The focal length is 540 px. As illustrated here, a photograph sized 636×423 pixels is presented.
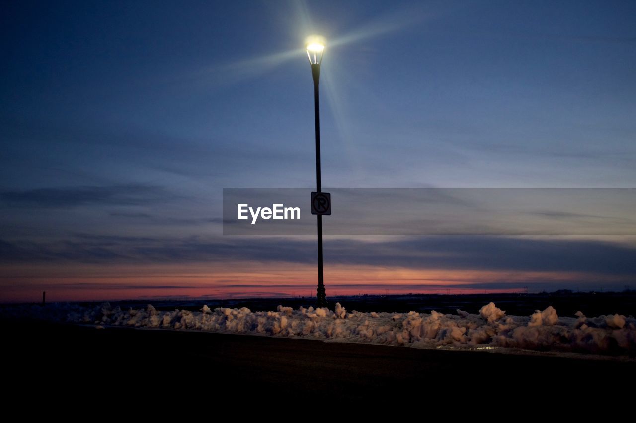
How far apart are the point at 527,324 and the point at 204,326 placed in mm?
11490

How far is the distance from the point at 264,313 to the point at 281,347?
6442mm

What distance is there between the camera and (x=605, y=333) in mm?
9062

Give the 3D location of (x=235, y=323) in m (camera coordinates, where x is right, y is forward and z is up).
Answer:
(-2.64, 17.31, -3.58)

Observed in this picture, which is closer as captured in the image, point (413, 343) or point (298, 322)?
point (413, 343)

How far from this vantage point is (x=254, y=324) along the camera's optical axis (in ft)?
54.9

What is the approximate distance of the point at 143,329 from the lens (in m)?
19.8

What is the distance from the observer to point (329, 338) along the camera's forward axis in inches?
528

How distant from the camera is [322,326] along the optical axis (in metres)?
14.5

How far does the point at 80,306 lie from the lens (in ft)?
105

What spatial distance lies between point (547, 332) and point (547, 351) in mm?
345

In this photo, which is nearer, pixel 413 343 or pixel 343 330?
pixel 413 343

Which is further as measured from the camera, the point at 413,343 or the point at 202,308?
the point at 202,308

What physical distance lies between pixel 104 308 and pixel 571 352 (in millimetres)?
22889

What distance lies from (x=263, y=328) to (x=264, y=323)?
0.73 ft

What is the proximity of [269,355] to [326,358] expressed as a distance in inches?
51.2

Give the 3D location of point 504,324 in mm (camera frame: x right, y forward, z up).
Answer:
(3761, 10984, -2290)

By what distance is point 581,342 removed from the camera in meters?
9.30

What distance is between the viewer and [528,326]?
33.8ft

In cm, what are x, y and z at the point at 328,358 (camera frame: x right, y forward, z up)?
(19, 971, -263)

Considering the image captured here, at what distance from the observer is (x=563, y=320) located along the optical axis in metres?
11.8

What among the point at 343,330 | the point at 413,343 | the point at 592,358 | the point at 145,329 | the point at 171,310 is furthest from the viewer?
the point at 171,310

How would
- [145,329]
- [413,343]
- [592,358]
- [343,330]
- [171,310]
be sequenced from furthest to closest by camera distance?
[171,310], [145,329], [343,330], [413,343], [592,358]
